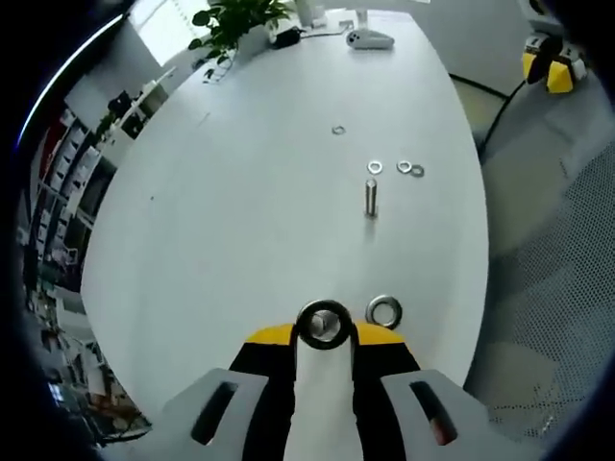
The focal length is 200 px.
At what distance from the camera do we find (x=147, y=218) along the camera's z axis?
0.320 meters

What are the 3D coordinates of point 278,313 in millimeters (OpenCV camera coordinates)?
(-46, 86, 207)

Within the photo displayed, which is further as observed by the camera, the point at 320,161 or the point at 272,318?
the point at 320,161

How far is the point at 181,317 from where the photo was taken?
0.749 feet

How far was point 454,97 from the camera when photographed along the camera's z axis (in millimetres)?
267

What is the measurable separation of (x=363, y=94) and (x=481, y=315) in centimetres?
38.7

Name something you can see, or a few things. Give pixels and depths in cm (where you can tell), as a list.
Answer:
- white table (240, 221): 25.6 cm
- potted plant (235, 19)
- threaded stud (371, 197): 18.1 cm
- steel washer (325, 324)

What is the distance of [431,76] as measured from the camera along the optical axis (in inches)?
11.87

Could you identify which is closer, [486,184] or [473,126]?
[486,184]

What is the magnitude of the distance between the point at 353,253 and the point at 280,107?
312 mm

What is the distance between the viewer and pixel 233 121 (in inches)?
13.88

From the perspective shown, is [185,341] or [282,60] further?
[282,60]

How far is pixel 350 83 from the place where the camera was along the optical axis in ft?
1.065

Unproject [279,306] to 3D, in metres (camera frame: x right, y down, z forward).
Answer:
(-0.045, 0.079, 0.210)

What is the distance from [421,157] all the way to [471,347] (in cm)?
24.4

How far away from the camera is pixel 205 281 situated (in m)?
0.238

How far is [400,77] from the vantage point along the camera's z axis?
0.312 metres

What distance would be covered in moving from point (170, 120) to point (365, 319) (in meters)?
0.805
